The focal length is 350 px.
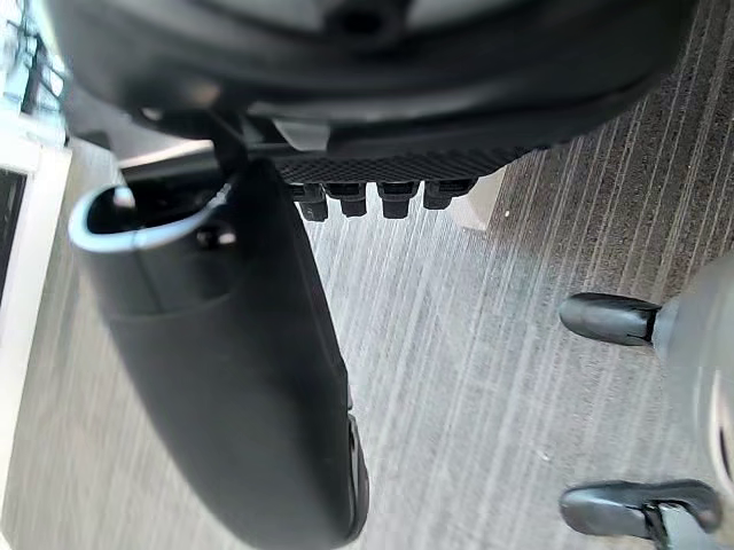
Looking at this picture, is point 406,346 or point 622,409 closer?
point 622,409

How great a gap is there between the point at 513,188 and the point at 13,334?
1.722 metres

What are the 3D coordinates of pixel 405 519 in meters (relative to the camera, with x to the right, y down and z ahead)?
(0.058, 0.431, 0.622)

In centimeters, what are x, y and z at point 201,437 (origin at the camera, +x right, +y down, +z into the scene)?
(-2.5, 2.2, 4.9)

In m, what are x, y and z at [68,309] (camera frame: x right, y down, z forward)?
(-1.065, 0.103, 1.200)

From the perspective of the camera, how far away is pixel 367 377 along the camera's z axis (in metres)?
0.682

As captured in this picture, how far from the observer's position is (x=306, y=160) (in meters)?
0.068

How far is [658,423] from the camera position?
48.1 centimetres

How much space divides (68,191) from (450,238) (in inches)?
58.29

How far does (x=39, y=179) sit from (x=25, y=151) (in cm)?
9.7

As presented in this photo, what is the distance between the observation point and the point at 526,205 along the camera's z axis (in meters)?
0.584

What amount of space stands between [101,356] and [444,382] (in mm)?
1096

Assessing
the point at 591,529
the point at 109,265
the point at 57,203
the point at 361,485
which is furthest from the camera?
the point at 57,203

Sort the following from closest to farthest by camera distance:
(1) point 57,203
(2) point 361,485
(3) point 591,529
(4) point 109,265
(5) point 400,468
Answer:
(4) point 109,265 < (2) point 361,485 < (3) point 591,529 < (5) point 400,468 < (1) point 57,203

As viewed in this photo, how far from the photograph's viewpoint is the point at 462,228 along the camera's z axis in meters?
0.631

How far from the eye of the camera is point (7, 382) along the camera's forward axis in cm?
124.4

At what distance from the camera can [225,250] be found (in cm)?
4.1

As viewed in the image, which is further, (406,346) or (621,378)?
(406,346)

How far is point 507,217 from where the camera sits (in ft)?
1.958

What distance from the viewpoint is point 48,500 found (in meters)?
1.135

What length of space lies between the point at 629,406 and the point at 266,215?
623 millimetres

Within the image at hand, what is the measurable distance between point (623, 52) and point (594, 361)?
58.3cm
